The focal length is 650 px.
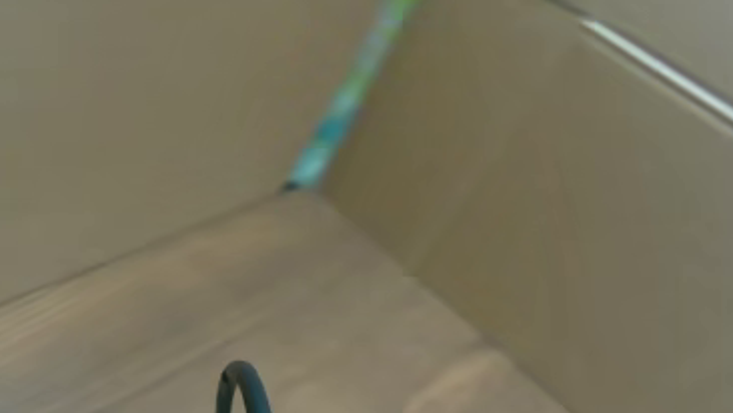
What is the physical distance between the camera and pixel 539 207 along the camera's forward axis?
93.2cm

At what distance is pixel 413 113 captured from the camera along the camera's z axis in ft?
3.266

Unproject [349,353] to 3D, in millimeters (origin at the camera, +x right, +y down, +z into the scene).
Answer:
(-25, 197, 861)

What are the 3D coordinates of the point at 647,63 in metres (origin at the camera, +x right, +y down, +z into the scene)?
(0.323, -0.165, 0.821)

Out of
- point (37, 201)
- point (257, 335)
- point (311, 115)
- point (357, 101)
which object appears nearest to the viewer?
point (37, 201)

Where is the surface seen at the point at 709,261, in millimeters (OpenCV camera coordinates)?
(409, 69, 840)

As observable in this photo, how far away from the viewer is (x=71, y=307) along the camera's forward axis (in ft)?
2.296

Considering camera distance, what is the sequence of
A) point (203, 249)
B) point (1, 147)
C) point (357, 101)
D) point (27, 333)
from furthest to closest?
point (357, 101) → point (203, 249) → point (27, 333) → point (1, 147)

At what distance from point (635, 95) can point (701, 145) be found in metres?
0.093

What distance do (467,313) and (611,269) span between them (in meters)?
0.226

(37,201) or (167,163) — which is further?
(167,163)

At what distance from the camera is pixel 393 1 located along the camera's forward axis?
0.945 meters

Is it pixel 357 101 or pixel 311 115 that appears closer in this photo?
pixel 311 115

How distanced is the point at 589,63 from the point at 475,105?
15.5cm

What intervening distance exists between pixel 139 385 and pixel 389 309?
41.2 centimetres

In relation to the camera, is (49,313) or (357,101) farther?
(357,101)

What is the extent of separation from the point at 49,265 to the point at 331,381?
36.6 centimetres

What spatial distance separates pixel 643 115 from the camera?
0.837 m

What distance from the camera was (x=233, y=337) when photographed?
78.3 centimetres

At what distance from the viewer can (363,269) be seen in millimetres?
1019

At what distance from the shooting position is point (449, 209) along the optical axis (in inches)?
39.48

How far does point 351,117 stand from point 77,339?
55.6 cm

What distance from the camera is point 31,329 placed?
2.146 feet
